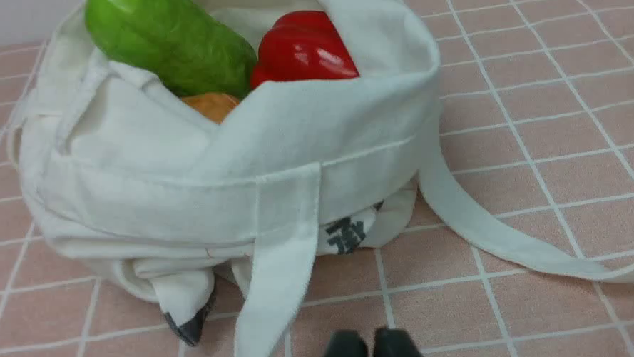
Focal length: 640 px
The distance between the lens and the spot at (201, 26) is 29.1 centimeters.
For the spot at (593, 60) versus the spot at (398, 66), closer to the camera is the spot at (398, 66).
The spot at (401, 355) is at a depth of 10.1 centimeters.
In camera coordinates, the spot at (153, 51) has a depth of 27.8 centimeters.
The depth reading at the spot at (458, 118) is 39.3 centimeters.
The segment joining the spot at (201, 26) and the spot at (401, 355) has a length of 22.1 centimeters.
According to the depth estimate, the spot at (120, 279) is 25.3 centimeters from the camera.
